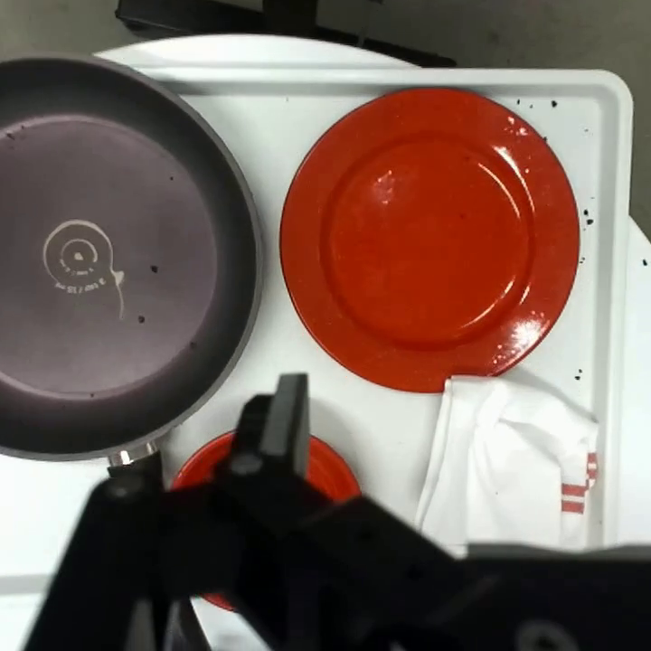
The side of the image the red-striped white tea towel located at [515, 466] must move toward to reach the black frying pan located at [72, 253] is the left.
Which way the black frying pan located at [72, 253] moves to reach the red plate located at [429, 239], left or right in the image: right.
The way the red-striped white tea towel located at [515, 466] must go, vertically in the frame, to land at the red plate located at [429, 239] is up.
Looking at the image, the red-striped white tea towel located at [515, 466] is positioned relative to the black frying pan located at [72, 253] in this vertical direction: down.
